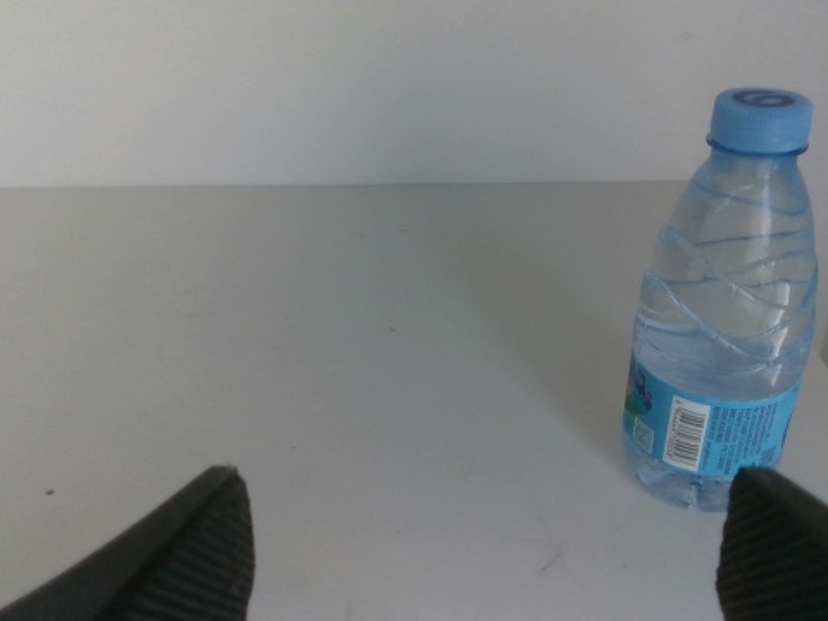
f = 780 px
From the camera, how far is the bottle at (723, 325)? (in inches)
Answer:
10.7 inches
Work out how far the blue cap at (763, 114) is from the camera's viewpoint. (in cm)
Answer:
24.4 centimetres
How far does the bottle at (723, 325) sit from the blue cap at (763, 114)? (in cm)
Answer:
7.2 centimetres
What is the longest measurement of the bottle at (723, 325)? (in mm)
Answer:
163 millimetres
